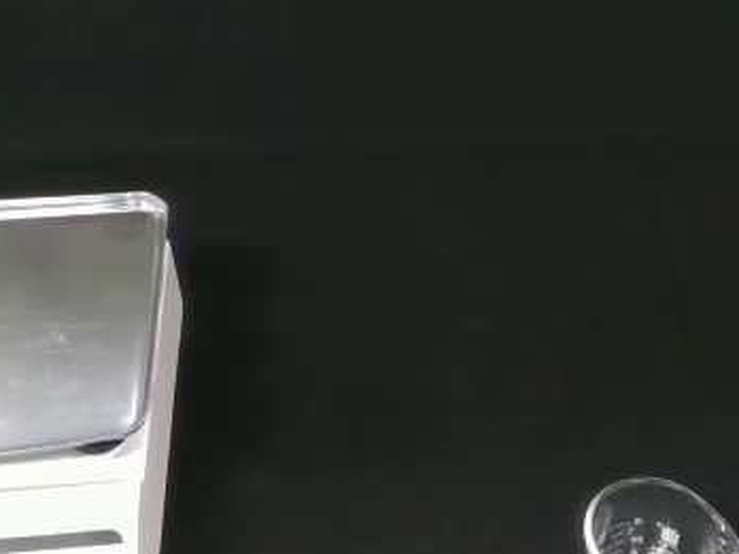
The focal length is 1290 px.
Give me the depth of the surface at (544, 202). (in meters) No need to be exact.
around 0.75 meters
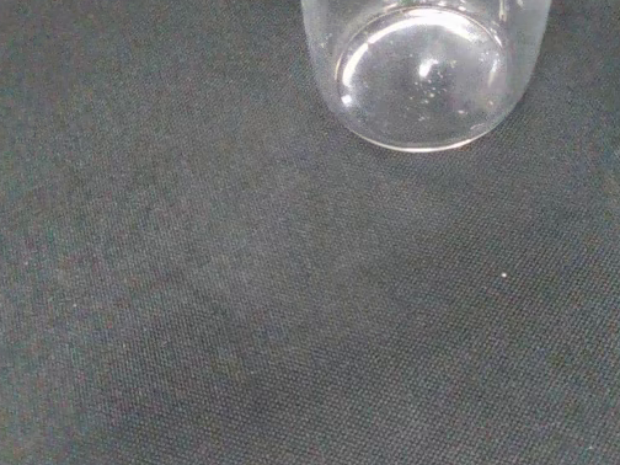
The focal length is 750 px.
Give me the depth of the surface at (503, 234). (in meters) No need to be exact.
around 0.15 meters
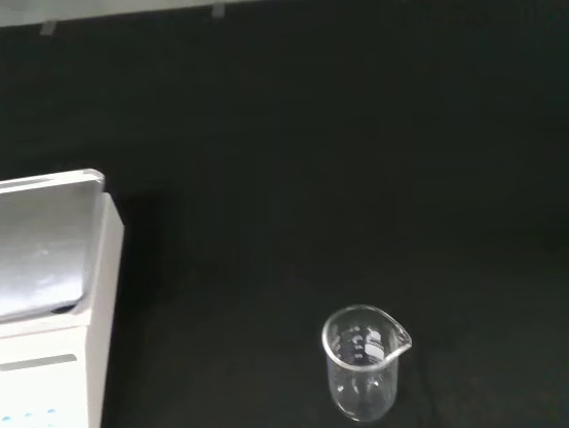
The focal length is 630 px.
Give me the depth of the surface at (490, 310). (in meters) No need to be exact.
around 0.52 meters
